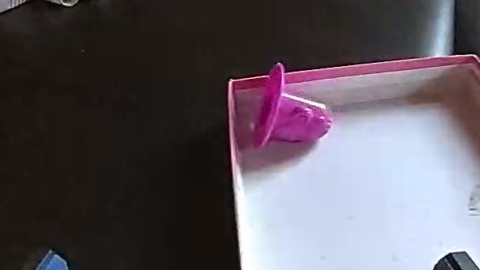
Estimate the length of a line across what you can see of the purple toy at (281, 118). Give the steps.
Physical size ≈ 4.2 cm
Edges: (253, 146), (302, 98)
Size in pixels = sqrt((302 - 253)^2 + (146 - 98)^2) = 69 px
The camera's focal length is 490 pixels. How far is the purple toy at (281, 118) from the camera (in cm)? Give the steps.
Depth = focal length * physical size / size in pixels = 490 * 4.2 / 69 = 29.8 cm
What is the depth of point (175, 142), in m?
0.343
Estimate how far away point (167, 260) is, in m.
0.265
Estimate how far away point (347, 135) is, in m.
0.325
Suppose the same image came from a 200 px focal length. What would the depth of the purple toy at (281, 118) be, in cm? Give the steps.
Depth = focal length * physical size / size in pixels = 200 * 4.2 / 69 = 12.2 cm
